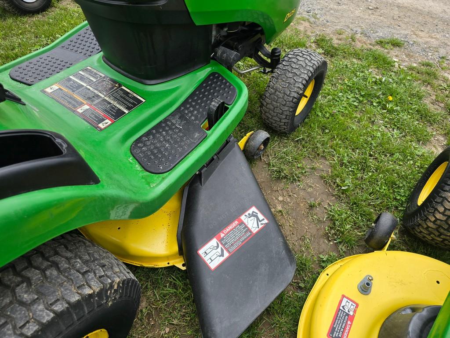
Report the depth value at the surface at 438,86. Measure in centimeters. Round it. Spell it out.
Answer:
two hundred twenty-three centimetres
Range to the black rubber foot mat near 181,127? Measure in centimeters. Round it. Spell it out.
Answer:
one hundred thirty-five centimetres
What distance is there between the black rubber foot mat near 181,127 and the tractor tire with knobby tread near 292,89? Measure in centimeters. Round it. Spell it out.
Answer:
fifty-one centimetres
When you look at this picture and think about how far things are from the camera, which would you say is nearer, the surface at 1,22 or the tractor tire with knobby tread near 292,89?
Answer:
the tractor tire with knobby tread near 292,89
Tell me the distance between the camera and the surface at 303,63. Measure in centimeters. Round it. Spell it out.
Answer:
one hundred sixty-six centimetres
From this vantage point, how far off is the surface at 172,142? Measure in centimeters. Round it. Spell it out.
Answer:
one hundred thirty-one centimetres
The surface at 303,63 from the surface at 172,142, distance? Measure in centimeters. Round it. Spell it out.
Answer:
sixty-six centimetres
